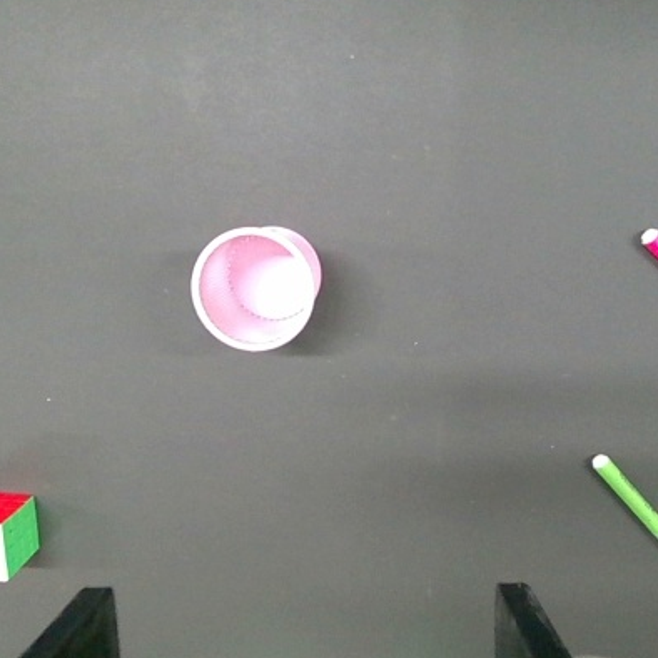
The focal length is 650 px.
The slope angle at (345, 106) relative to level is 0°.
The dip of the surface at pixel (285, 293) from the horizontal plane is 0°.
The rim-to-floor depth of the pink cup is 8.6cm.
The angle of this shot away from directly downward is 11°.
